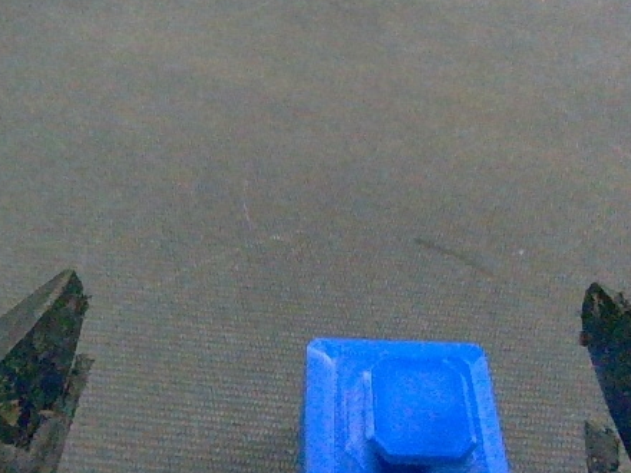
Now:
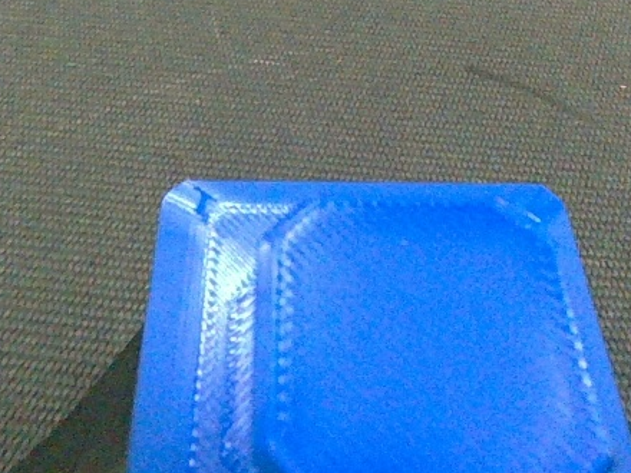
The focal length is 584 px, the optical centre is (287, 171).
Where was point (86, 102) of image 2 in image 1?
[163, 269]
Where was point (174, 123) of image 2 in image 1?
[222, 284]
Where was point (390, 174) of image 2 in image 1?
[364, 318]
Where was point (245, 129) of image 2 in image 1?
[269, 287]
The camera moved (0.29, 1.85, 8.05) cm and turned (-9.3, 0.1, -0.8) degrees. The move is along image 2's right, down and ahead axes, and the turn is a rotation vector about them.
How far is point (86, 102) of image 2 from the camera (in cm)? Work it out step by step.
Same point in image 1: (163, 269)
Lens distortion: small
With the camera's turn undone = (163, 269) rotated by (9.3, -0.1, 0.8) degrees = (163, 172)
Shift in x = 163 − 86 = 77 px
Pixels from centre = 163 − 287 = -124 px
Depth = (focal length × move right − pixels from centre × move ahead) / shift = (584 × 0.29 − (-124) × 8.05) / 77 = (169.36 − (-998.2)) / 77 = 1167.56 / 77 = 15.2 cm
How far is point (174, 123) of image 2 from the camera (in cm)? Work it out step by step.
Same point in image 1: (222, 284)
Lens distortion: small
With the camera's turn undone = (222, 284) rotated by (9.3, -0.1, 0.8) degrees = (221, 187)
Shift in y = 187 − 123 = 64 px
Pixels from centre = 187 − 171 = 16 px
Depth = (focal length × move down − pixels from centre × move ahead) / shift = (584 × 1.85 − 16 × 8.05) / 64 = (1080.4 − 128.8) / 64 = 951.6 / 64 = 14.9 cm
